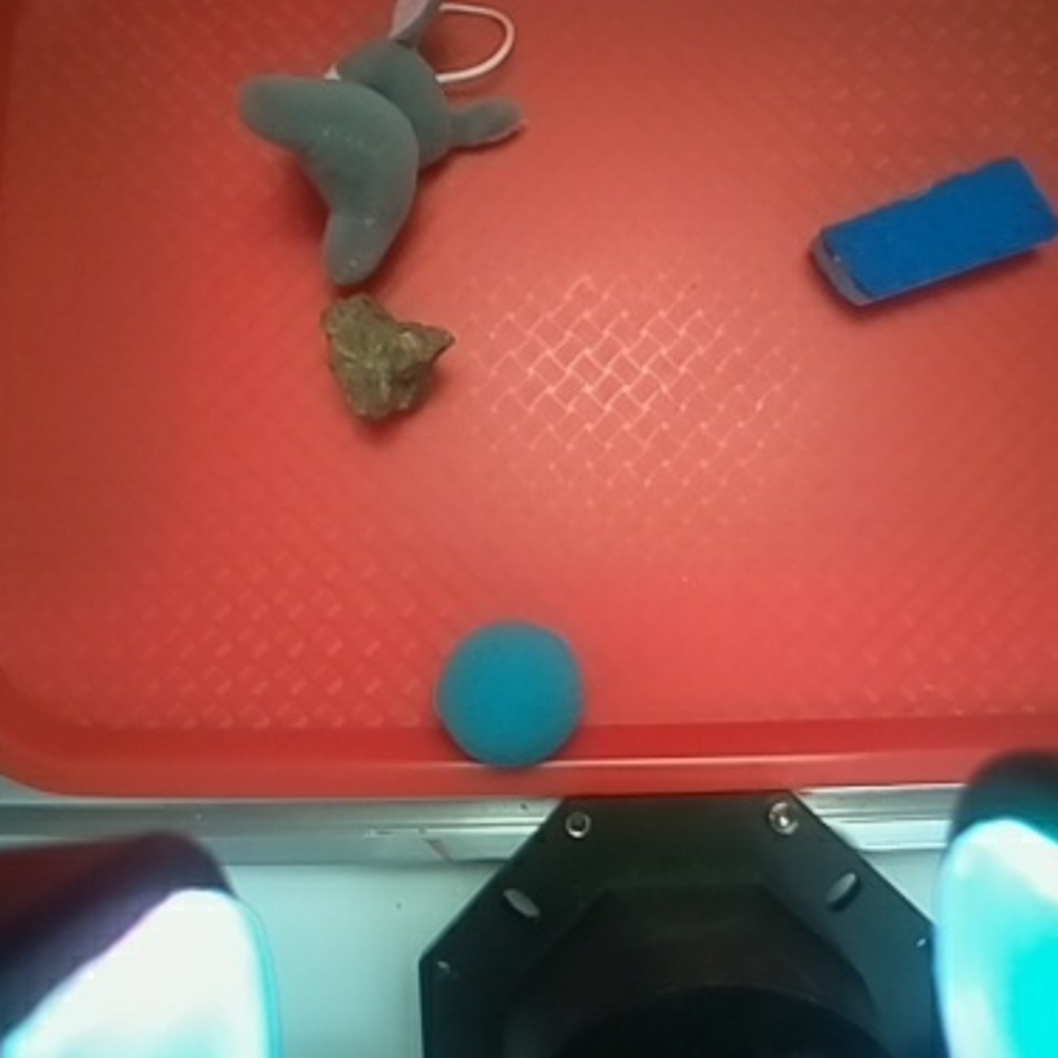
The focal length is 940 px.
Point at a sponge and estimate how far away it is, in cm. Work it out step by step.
Location: (940, 227)
Edges: (823, 276), (1044, 195)
Size in pixels = sqrt((1044 - 823)**2 + (276 - 195)**2) = 235 px
Real size ~ 7.4 cm
Depth = focal length * real size / size in pixels = 940 * 7.4 / 235 = 29.6 cm
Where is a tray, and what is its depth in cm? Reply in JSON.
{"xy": [125, 581], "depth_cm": 28.5}
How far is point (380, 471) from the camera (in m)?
0.29
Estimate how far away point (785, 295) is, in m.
0.29
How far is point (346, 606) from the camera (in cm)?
28.6
